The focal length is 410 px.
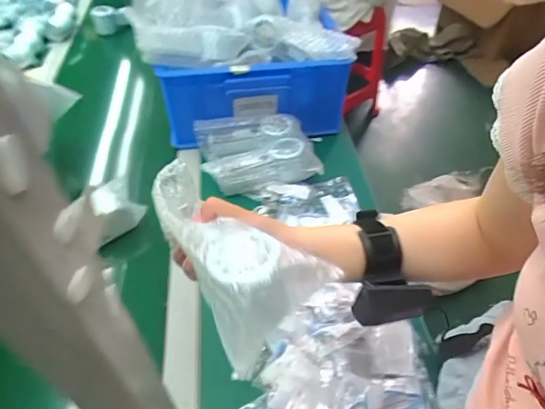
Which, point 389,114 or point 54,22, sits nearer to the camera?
point 54,22

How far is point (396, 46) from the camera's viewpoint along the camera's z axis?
2610 millimetres

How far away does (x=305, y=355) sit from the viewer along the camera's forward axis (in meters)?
0.461

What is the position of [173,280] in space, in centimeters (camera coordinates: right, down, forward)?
(-12.7, 9.7, 52.5)

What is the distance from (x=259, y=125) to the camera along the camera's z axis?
2.420ft

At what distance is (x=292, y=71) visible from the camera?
0.704 m

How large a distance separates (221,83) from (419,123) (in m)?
1.849

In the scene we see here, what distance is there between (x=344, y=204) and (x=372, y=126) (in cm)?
145.7

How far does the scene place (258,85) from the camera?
27.90 inches

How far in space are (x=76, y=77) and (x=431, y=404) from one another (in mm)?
1194

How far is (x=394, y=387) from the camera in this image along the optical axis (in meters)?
0.475

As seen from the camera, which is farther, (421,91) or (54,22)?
(421,91)

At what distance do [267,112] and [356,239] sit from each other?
0.458 meters

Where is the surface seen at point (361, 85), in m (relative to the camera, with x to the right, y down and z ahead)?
(0.457, -0.610, 2.094)

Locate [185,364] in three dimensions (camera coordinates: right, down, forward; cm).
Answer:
(-10.8, 20.1, 51.3)

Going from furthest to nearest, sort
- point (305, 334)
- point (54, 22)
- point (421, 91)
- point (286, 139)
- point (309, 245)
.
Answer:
point (421, 91)
point (54, 22)
point (286, 139)
point (305, 334)
point (309, 245)

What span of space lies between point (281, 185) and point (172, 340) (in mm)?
306

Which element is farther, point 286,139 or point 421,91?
point 421,91

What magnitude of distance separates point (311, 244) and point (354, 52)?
18.36 inches

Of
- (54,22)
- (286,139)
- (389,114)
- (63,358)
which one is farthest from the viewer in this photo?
(389,114)

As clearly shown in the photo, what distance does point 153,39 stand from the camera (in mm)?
655

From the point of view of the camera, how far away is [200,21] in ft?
2.233

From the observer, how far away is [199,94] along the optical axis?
2.305 ft
